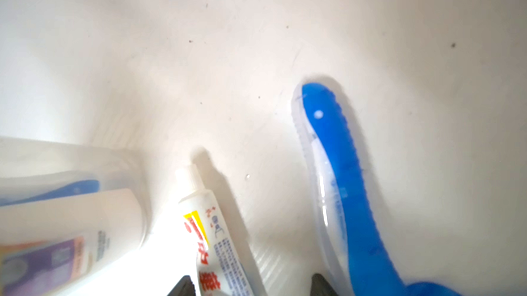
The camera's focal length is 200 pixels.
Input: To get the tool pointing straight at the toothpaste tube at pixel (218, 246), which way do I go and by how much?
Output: 15 mm left, 18 mm up
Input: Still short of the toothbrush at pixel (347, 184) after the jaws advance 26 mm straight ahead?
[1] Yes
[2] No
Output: 2
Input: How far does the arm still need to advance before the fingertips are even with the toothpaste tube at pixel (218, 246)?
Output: 7 mm
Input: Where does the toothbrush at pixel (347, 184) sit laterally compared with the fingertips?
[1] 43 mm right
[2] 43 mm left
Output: 1
